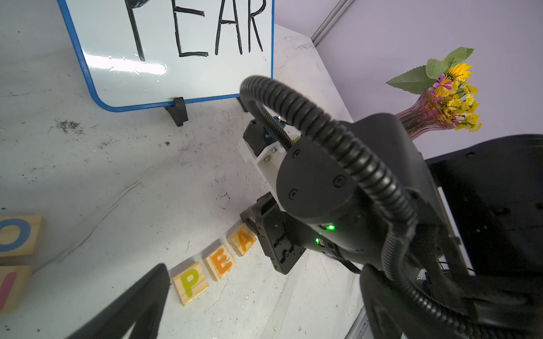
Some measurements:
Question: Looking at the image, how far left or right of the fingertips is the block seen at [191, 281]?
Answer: Left by 8.4cm

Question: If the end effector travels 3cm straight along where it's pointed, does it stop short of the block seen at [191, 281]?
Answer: Yes

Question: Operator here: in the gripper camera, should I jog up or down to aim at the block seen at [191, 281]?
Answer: Down

